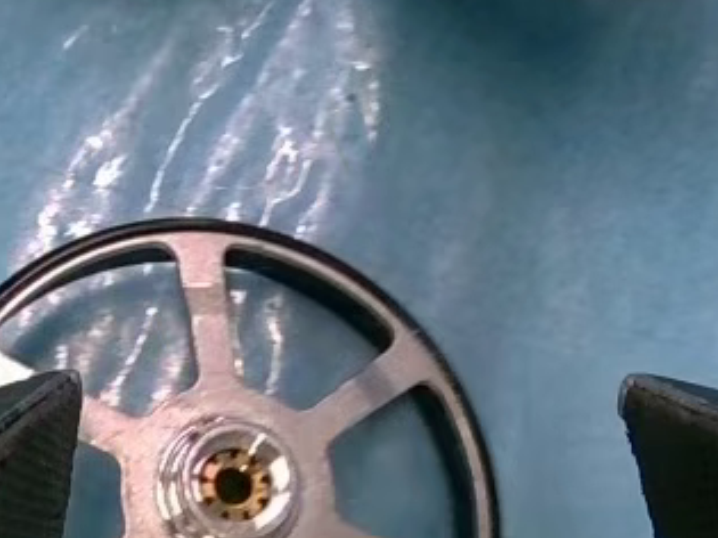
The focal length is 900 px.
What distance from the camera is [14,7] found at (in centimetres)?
15.1

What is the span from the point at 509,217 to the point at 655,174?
3.1 cm

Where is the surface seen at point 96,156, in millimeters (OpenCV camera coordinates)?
(-43, -18, 146)

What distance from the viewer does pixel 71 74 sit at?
0.491ft

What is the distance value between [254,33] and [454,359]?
65 mm

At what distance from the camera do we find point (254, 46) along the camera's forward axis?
157mm

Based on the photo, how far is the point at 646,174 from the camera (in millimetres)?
172

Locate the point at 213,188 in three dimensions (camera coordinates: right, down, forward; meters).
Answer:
(-0.024, -0.013, 0.148)

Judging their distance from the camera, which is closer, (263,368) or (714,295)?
(263,368)

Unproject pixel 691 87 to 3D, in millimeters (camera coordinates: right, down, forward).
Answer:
(61, -33, 179)

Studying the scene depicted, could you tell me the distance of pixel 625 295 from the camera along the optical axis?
16.4cm

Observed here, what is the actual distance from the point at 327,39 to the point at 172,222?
0.047 metres

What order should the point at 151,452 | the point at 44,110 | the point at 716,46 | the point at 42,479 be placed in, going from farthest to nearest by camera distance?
the point at 716,46, the point at 44,110, the point at 151,452, the point at 42,479

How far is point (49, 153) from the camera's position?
14.5cm

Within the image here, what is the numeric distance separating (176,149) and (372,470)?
0.200 feet

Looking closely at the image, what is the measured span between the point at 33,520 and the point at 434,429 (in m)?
0.076

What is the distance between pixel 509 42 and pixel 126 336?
8.6cm

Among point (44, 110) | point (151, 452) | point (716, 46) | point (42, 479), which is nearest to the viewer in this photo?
point (42, 479)

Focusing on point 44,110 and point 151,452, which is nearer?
point 151,452

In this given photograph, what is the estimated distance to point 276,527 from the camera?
12.0 cm

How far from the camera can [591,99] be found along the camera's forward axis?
0.171 meters

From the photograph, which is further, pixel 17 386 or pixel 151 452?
pixel 151 452

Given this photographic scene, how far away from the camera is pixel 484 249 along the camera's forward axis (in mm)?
158
